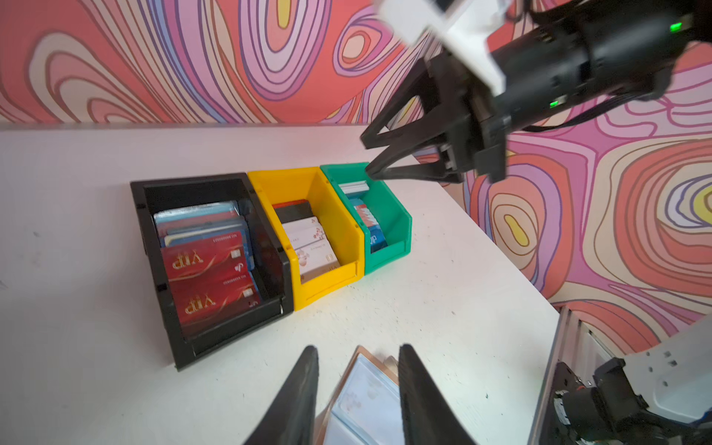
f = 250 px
Comparing how far pixel [362, 197] and the white table near [77, 327] are from the camera, the nearer is the white table near [77, 327].
The range from the camera to the card holder near [366, 392] is 30.4 cm.
The z-distance from the camera to the credit cards near [208, 269] is 30.5 cm.
The camera sees the yellow bin near [327, 284] at a depth of 33.7 cm.
